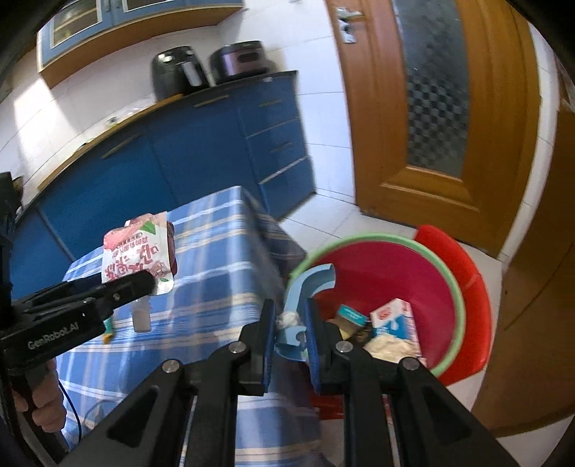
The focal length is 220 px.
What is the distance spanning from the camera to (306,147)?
1163 millimetres

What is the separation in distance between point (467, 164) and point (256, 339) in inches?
37.88

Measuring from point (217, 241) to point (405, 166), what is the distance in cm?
85.8

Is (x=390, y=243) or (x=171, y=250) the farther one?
(x=390, y=243)

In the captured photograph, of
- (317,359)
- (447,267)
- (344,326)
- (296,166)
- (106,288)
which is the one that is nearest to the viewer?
(317,359)

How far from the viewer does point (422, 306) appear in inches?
12.41

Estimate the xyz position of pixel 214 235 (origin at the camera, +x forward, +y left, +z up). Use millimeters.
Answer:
(309, 107, 21)

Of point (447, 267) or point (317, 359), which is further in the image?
point (447, 267)

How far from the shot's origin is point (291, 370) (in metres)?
0.227

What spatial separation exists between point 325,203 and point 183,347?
46.98 inches

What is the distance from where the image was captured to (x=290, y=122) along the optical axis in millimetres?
1009

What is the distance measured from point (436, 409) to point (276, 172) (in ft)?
3.693

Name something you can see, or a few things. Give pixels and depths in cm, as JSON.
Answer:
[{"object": "milk carton", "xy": [395, 318], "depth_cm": 31.9}, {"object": "wooden door", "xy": [442, 119], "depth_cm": 56.8}]

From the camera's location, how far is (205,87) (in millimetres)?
695

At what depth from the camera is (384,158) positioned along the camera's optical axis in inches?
32.83

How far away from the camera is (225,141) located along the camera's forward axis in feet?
2.622

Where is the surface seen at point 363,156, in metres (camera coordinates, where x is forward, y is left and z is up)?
(0.896, -0.343, 0.418)

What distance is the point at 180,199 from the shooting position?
29.78 inches
